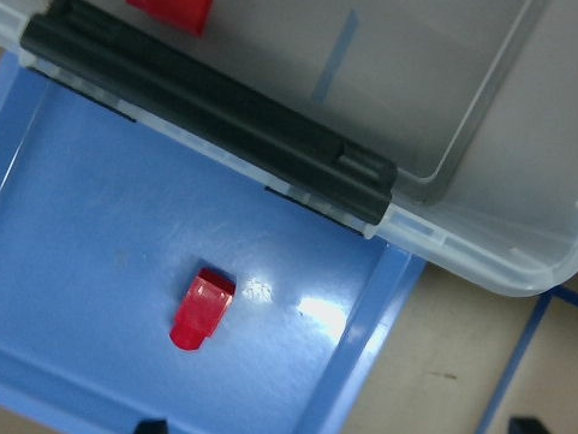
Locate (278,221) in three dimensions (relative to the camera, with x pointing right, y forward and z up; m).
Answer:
(-0.008, 0.435, -0.004)

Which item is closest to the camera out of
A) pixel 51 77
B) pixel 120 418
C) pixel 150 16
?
pixel 51 77

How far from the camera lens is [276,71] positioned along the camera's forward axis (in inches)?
16.53

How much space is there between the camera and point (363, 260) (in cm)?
44.2

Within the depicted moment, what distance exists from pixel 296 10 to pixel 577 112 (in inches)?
8.25

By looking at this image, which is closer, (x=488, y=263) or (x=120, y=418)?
(x=488, y=263)

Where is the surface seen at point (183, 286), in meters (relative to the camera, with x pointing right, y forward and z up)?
(-0.083, 0.436, -0.055)

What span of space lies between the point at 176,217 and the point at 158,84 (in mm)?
190

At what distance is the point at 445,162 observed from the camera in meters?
0.436

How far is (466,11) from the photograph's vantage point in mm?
423

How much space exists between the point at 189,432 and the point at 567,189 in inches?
13.17

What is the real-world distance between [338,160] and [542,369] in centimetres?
31.8

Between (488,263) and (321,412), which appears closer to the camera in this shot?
(488,263)

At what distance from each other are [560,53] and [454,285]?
19.0 centimetres

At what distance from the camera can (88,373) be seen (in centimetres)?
44.0

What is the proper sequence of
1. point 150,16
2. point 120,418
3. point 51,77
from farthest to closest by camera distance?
point 120,418, point 150,16, point 51,77

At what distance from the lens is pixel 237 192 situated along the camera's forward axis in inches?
16.94

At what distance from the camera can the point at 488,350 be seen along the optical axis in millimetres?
458

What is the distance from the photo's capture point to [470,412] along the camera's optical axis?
0.464m

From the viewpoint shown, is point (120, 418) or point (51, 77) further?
point (120, 418)

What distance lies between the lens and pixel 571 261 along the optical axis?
10.59 inches

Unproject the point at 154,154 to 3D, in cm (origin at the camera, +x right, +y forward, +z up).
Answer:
(-10.2, 42.3, 4.7)

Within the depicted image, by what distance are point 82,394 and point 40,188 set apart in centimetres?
16.3
